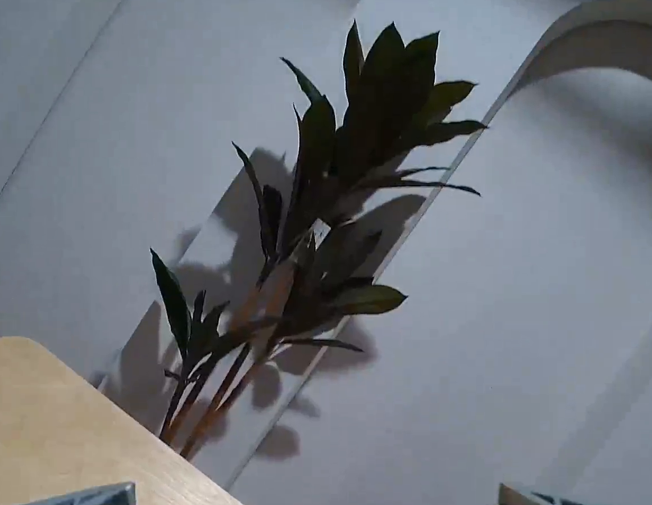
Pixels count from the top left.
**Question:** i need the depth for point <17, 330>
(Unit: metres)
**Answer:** 1.90m

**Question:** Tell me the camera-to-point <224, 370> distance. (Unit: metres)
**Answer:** 1.57m

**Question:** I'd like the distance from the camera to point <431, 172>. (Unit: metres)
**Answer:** 1.56m

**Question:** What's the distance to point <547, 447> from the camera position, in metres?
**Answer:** 1.63m

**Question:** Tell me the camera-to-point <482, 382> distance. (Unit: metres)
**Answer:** 1.68m

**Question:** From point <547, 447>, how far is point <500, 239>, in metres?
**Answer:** 0.67m

